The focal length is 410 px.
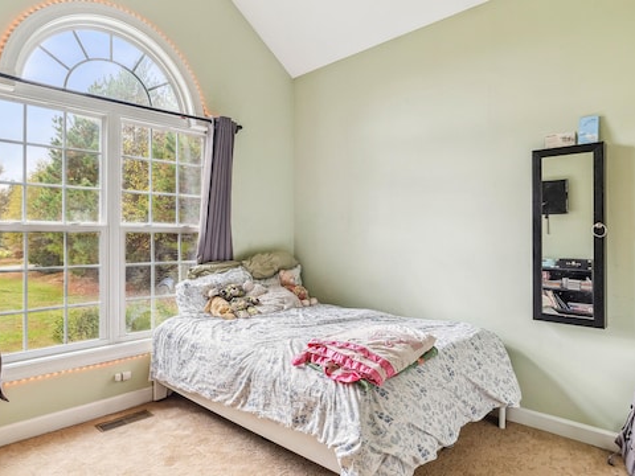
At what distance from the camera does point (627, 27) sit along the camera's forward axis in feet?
7.64

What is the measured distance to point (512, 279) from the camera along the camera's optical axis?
8.87 feet

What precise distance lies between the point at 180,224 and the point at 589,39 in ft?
9.85

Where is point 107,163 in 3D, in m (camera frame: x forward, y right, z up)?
(2.83, -1.47, 0.52)

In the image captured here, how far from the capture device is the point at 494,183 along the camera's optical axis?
2.78 meters

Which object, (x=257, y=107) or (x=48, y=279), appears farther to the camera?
(x=257, y=107)

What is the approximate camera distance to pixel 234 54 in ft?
11.7

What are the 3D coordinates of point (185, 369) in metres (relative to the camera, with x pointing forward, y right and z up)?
(2.62, -0.85, -0.84)

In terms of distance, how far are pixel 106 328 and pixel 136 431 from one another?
0.74 m

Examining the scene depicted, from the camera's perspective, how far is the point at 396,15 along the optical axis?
310cm

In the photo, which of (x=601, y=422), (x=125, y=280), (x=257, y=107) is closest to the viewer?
(x=601, y=422)

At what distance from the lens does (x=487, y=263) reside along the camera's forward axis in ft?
9.21

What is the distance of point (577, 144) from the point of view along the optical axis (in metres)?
2.42

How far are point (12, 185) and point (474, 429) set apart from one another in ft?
10.5

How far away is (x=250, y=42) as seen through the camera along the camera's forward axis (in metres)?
3.70

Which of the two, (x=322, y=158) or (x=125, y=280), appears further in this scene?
(x=322, y=158)

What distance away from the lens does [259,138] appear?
3.78 m

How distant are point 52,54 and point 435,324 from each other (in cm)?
304

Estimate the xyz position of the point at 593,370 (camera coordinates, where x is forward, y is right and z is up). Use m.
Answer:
(2.44, 1.60, -0.77)

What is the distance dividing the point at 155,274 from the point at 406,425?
2.19m

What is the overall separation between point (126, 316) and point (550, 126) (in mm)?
3111

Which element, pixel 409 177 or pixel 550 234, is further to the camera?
pixel 409 177

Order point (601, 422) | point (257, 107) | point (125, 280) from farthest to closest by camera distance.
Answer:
point (257, 107) → point (125, 280) → point (601, 422)
